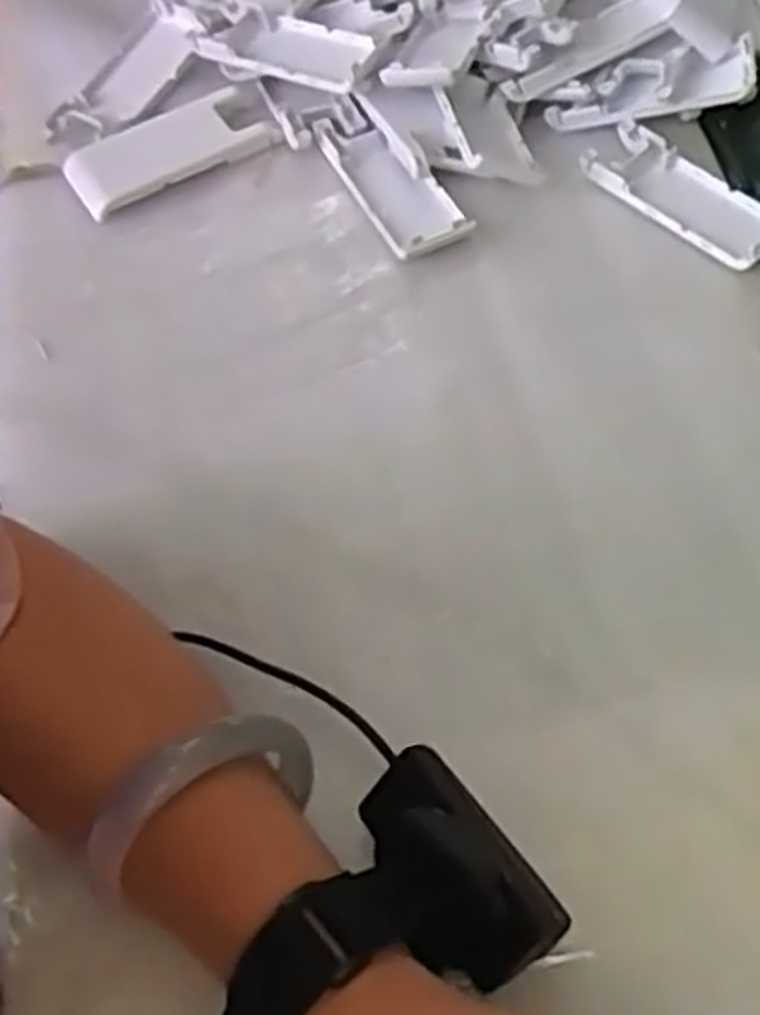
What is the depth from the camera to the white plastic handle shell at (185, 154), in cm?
55.0
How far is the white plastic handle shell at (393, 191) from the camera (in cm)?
54.6
